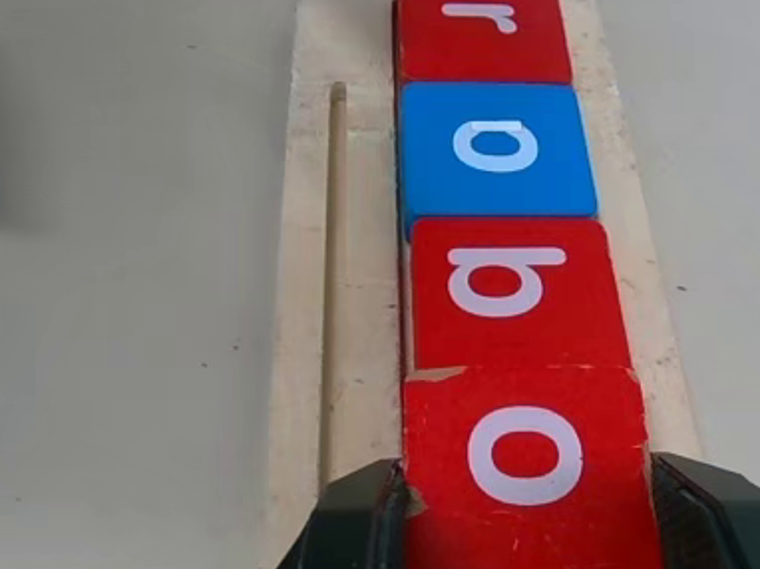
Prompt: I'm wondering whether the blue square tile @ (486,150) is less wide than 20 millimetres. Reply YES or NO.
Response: NO.

